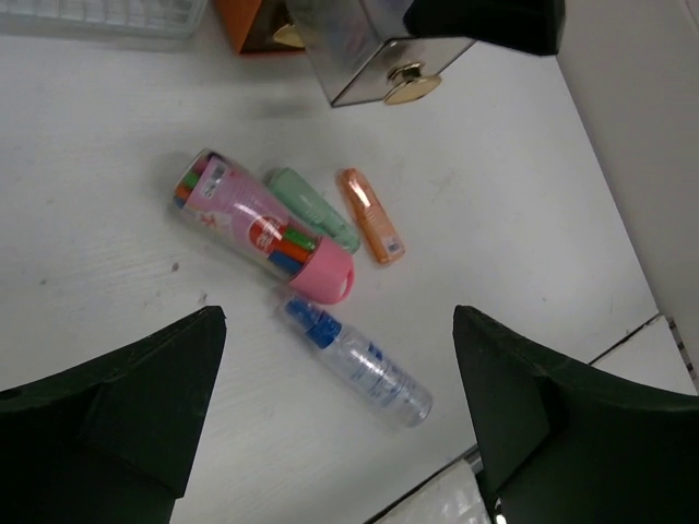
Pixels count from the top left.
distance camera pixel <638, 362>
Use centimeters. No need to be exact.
Looks like 50 cm.
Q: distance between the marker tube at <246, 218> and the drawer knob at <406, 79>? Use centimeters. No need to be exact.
It comes to 13 cm.
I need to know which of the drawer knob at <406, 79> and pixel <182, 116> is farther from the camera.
Probably pixel <182, 116>.
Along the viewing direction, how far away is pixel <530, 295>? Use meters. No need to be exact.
0.44 m from the camera.
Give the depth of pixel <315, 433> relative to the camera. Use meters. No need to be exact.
About 0.29 m from the camera.
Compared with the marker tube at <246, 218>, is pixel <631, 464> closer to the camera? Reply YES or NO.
YES.
